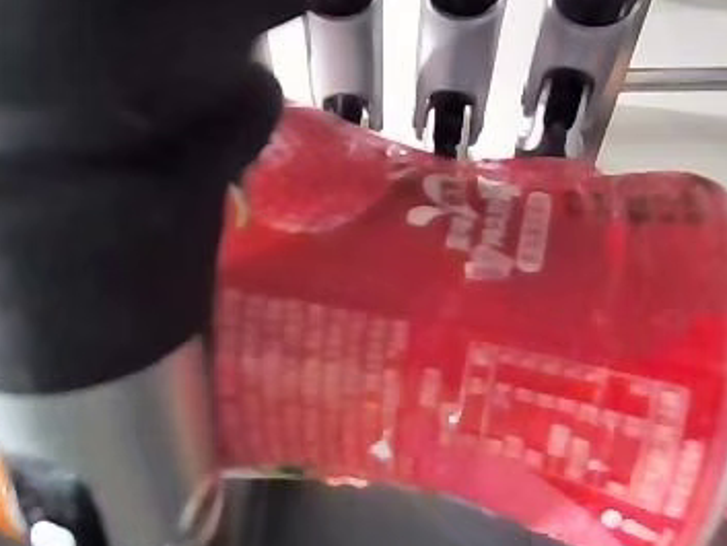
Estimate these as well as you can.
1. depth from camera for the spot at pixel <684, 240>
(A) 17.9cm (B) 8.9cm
(B)
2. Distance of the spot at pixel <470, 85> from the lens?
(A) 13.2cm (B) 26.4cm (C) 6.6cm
(A)
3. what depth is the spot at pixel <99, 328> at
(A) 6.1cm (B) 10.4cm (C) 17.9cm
(A)
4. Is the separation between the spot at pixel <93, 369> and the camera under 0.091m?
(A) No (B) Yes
(B)
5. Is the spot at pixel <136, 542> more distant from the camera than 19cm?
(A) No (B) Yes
(A)
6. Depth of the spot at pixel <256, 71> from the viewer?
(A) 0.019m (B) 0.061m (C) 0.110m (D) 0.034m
(B)
